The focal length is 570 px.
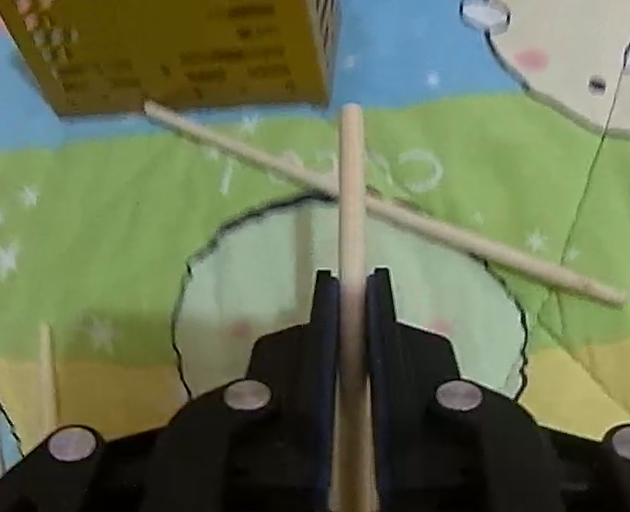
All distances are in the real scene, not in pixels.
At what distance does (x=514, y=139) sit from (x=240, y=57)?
0.392 ft

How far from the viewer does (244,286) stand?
7.71 inches

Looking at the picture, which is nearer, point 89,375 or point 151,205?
point 89,375

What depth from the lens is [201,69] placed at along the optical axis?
0.24m

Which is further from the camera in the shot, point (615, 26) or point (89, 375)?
point (615, 26)

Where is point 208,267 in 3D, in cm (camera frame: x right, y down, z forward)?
(-3.8, 0.5, 20.3)

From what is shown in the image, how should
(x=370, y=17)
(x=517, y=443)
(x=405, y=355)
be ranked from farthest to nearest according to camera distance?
(x=370, y=17), (x=405, y=355), (x=517, y=443)

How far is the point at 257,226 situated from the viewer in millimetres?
210

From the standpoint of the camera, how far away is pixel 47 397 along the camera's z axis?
18.5cm

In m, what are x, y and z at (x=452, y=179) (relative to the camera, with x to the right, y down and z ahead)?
(0.051, -0.028, 0.206)

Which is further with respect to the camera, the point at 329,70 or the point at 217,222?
the point at 329,70

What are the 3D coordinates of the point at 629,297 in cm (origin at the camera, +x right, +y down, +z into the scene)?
(10.0, 1.7, 16.4)

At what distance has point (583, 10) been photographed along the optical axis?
0.24 metres

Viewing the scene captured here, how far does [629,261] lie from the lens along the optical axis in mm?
170

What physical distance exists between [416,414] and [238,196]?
0.510 ft

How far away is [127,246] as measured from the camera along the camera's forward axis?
216 millimetres

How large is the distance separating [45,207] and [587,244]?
0.22m

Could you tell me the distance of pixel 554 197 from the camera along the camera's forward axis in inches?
7.53

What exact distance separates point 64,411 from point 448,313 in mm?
134

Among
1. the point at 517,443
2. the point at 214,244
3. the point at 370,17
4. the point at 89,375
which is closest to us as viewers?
the point at 517,443

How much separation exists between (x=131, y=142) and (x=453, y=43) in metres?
0.16

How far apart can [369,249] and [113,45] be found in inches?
5.75

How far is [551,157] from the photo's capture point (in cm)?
20.0
